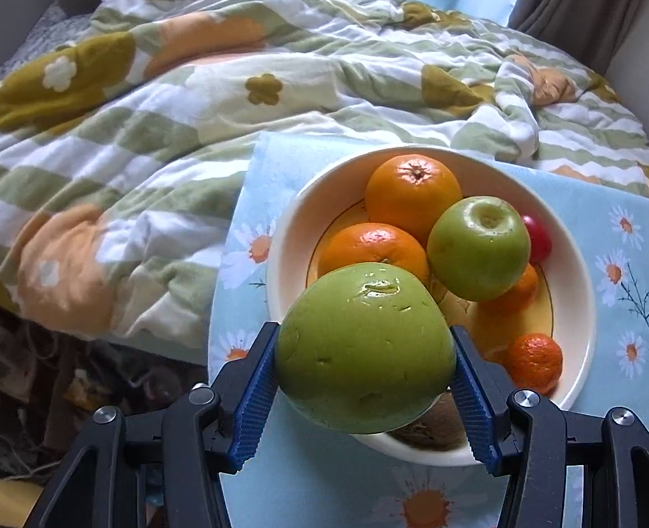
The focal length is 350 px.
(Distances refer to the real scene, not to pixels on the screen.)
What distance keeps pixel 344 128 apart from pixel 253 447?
51.9 cm

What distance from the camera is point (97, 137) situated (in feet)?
1.53

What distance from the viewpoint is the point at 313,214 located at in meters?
0.20

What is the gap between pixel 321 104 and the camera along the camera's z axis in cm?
56.4

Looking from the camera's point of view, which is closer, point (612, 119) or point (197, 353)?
point (197, 353)

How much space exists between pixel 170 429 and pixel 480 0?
1598 mm

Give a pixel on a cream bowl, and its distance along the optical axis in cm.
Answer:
[584,292], 17.4 cm

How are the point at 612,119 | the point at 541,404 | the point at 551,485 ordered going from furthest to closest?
the point at 612,119
the point at 541,404
the point at 551,485

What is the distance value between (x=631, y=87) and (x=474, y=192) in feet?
4.23

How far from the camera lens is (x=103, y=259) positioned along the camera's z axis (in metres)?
0.41

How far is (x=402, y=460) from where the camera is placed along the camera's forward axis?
6.29 inches

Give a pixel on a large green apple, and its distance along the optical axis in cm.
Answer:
[365, 348], 8.3 cm

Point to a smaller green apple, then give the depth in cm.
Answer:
(478, 247), 14.3 cm

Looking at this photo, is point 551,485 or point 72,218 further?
point 72,218

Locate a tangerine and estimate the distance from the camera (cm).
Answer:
[534,362], 15.0 cm

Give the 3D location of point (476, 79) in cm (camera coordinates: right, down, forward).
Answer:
(33.8, -42.0, 65.3)

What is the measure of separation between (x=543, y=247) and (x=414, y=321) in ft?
0.54

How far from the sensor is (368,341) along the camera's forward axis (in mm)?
84

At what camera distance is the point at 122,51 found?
491 millimetres

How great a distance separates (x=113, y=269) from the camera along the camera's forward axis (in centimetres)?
40.3

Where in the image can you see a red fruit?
(536,241)

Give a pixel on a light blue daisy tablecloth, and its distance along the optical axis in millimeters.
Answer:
(424,511), 145 millimeters

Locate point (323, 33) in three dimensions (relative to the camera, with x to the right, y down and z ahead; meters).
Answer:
(-0.016, -0.516, 0.660)
